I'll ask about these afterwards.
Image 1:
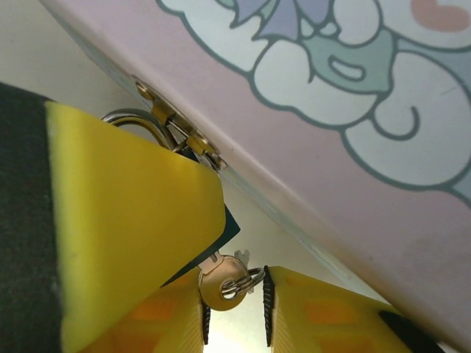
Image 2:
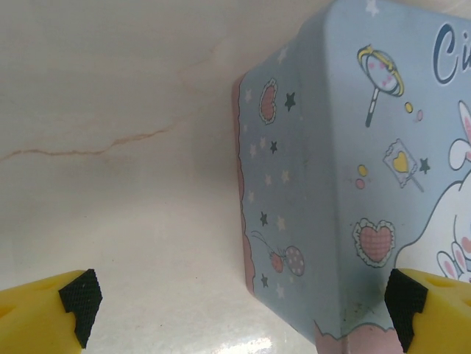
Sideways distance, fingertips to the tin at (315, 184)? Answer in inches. 0.9 inches to the right.
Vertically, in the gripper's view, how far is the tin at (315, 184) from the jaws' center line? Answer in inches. 1.1 inches up.
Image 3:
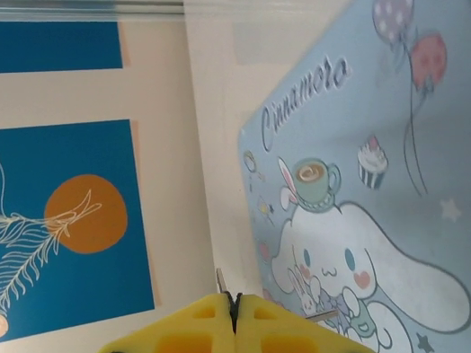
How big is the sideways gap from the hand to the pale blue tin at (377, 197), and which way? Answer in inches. 3.5 inches to the right.
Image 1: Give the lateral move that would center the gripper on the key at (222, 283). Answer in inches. 0.2 inches to the left.
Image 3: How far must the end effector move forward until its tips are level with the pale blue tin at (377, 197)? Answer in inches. Roughly 5.0 inches.
